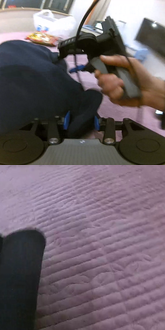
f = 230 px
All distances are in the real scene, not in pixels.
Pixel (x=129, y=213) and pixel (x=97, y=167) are 5 in apart.
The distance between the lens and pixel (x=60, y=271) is 9 in.
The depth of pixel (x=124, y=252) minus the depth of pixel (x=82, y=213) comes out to -2 in.
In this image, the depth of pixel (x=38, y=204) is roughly 13 in.
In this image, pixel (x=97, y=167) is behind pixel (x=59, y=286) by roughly 5 in.
